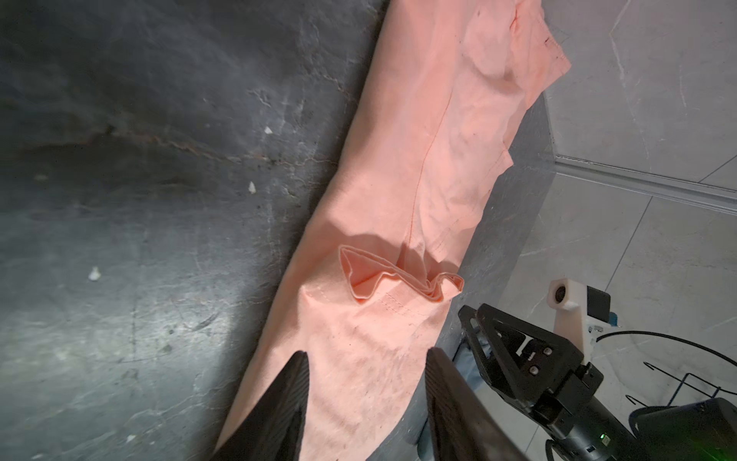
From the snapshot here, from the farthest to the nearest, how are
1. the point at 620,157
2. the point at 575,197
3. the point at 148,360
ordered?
the point at 575,197 > the point at 620,157 > the point at 148,360

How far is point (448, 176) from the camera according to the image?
0.695ft

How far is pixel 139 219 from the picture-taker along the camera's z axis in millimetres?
90

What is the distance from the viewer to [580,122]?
46.0 centimetres

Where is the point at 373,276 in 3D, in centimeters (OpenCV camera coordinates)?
(0.3, 3.1, 15.2)

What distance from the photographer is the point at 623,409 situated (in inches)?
21.61

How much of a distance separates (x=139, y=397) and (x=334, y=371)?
0.104 m

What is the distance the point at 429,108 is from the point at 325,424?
0.216m

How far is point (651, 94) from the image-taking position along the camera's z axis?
33.1cm

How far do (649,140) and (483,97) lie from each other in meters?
0.445

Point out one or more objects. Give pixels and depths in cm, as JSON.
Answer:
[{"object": "small rumpled hem lip", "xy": [398, 274], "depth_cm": 16.6}]

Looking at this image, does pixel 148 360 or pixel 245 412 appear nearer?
pixel 148 360

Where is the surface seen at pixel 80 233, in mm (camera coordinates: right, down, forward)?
(-90, 4, 81)

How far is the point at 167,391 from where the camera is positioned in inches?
4.66

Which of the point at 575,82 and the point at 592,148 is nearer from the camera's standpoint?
the point at 575,82

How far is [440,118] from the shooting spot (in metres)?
0.171

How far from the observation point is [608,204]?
1.984ft

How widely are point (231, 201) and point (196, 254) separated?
0.025 meters
